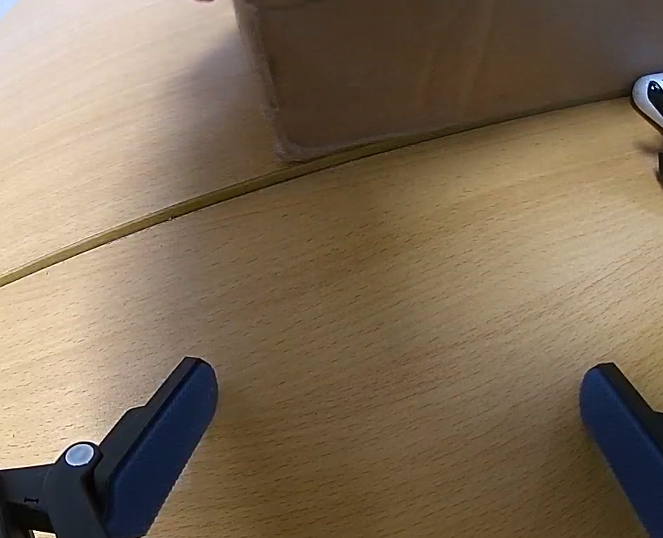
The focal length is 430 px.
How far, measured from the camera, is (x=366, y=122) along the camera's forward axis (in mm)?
143

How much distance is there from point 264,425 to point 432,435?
0.155ft

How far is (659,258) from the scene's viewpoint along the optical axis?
0.414 feet

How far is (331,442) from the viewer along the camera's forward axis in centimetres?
11.4

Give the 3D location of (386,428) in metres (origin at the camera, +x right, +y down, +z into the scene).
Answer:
(0.014, 0.044, 0.114)

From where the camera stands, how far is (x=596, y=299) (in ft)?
0.405

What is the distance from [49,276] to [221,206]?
0.082 meters

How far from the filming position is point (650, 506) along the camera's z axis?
5.8 cm

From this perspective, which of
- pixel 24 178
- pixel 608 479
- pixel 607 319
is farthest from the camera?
pixel 24 178

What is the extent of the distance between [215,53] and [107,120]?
7.1 centimetres

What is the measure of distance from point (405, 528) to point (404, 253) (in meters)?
0.086

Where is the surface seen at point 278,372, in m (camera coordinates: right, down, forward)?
(-0.016, 0.031, 0.127)

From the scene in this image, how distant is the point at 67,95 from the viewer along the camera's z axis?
221 mm

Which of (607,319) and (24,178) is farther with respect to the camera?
(24,178)

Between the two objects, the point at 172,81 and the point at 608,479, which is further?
the point at 172,81

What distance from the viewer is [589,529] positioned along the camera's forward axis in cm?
8.6

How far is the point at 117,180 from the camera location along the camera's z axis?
0.171 m

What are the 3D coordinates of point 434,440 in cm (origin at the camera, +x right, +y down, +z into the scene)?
(2.7, 4.8, 11.0)

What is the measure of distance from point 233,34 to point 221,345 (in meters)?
0.185

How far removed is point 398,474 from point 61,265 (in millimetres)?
148

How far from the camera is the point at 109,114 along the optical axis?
0.200m

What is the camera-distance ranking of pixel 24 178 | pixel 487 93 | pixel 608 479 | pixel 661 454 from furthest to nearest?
pixel 24 178
pixel 487 93
pixel 608 479
pixel 661 454

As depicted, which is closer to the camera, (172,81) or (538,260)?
(538,260)
